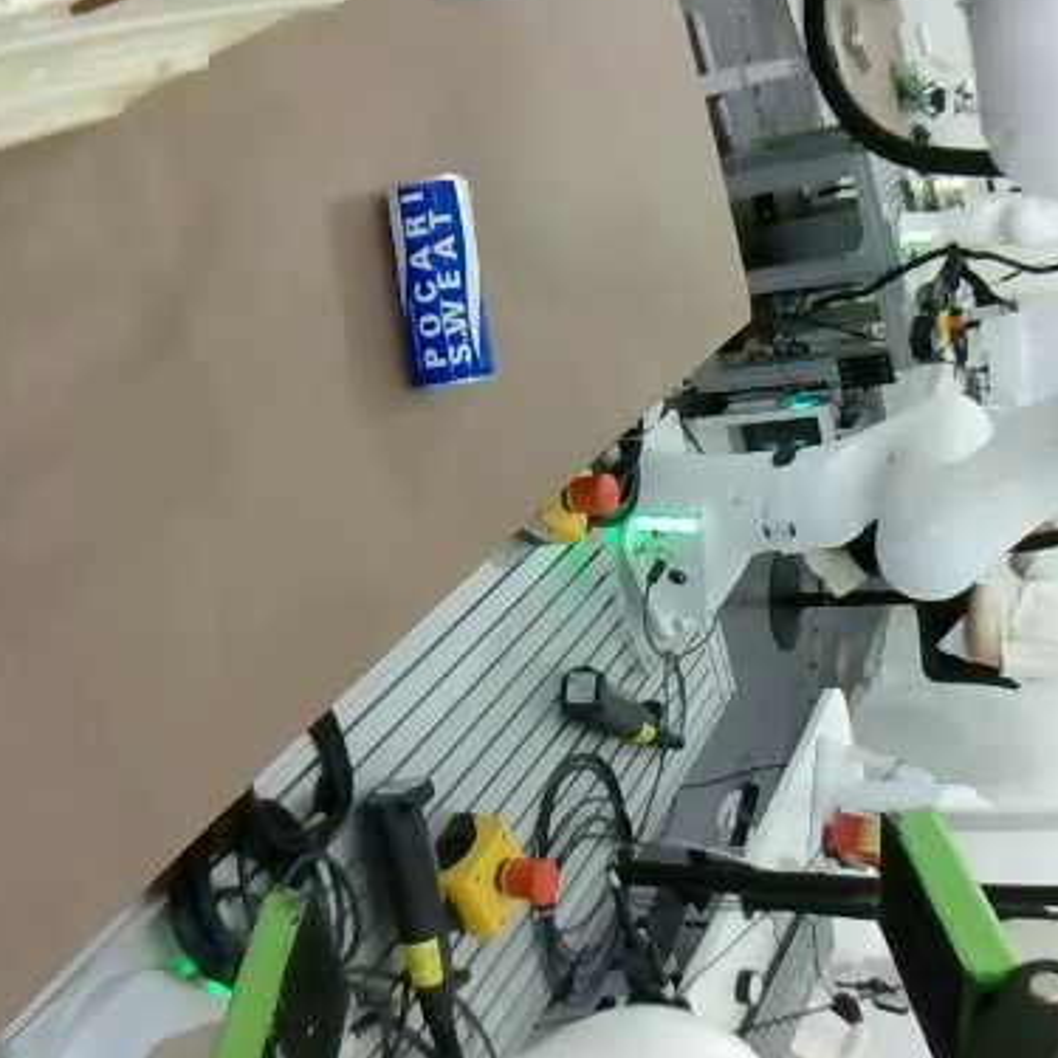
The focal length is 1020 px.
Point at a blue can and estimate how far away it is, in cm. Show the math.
Pixel: (438, 280)
Edge pixels: (425, 182), (454, 386)
Apparent size = sqrt((454 - 425)^2 + (386 - 182)^2) = 206 px
Real size ≈ 13.3 cm
Depth = focal length * real size / apparent size = 1020 * 13.3 / 206 = 65.9 cm
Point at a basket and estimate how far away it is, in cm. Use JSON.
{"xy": [7, 66], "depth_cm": 25.5}
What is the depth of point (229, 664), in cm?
52.1
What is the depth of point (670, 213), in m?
1.004
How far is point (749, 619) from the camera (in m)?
4.231
